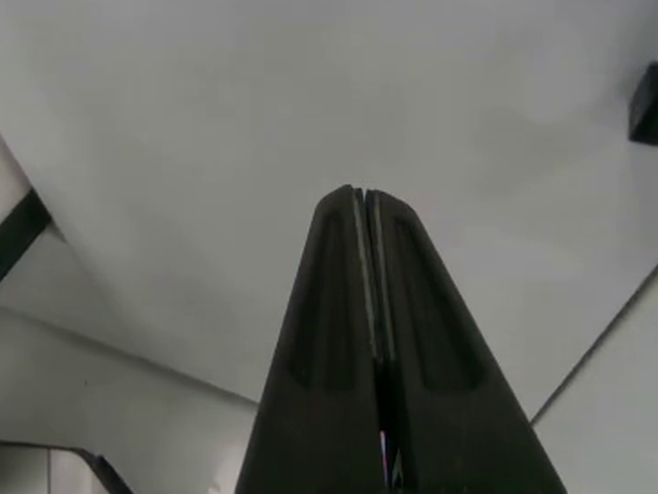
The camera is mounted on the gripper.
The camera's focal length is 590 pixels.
Of the surface at (46, 261) and the white cabinet door @ (284, 82), the one farther from the camera is the surface at (46, 261).
The range from the camera to the surface at (525, 26) is 18 centimetres.
The camera sees the surface at (255, 241) at a depth of 36 centimetres.
The distance from the camera to the surface at (17, 382) comes out to 69 centimetres.
